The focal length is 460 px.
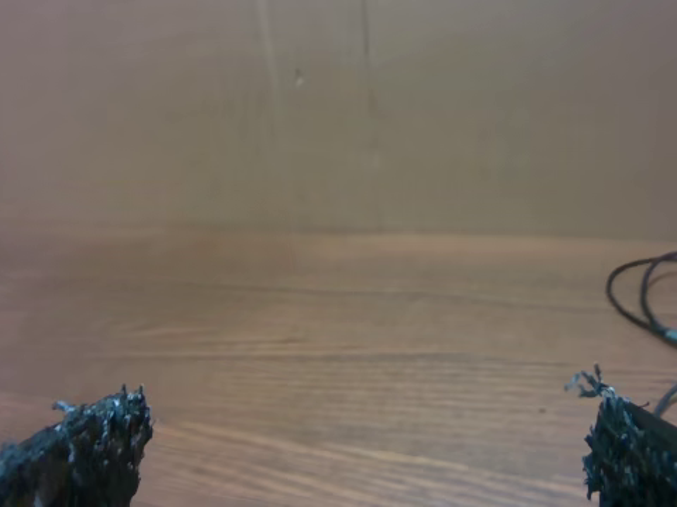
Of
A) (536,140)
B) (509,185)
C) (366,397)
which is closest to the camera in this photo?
(366,397)

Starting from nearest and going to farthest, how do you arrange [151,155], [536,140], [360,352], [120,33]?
[360,352] < [536,140] < [120,33] < [151,155]

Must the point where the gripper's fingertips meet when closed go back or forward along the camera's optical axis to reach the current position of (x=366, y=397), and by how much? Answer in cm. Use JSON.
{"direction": "forward", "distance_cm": 30.6}

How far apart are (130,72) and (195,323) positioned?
404 millimetres

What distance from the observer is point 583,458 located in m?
0.316

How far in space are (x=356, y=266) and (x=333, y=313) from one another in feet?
0.337

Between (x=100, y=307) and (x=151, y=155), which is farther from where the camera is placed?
(x=151, y=155)

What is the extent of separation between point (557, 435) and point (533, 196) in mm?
350

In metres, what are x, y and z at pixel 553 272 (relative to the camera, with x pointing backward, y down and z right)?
(-0.528, 0.023, 0.258)

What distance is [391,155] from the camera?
2.062ft

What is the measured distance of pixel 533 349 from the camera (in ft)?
1.378

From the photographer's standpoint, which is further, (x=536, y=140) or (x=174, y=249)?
(x=174, y=249)

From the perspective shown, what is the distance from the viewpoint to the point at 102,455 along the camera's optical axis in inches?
3.23

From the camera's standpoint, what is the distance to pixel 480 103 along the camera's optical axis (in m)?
0.560

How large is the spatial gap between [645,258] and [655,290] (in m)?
0.073

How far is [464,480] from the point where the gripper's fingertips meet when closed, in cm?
26.9

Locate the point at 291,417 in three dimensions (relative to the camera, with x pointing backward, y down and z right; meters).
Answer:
(-0.393, 0.139, -0.039)

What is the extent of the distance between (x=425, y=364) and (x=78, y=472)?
0.376m

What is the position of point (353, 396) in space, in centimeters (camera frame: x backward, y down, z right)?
(-40.5, 12.6, 1.4)

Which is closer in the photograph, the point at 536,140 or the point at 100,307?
the point at 536,140

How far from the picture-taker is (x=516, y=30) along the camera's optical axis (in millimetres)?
510

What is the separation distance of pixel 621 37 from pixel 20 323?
786 millimetres

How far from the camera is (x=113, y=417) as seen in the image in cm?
8.5

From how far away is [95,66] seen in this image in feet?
2.315

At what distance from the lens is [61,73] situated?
2.394 ft

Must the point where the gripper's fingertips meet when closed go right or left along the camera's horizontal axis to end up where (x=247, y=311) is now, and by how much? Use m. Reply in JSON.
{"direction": "left", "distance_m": 0.112}

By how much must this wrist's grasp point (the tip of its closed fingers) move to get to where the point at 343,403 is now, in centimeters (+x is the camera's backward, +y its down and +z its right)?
(-30.3, 9.6, -0.2)
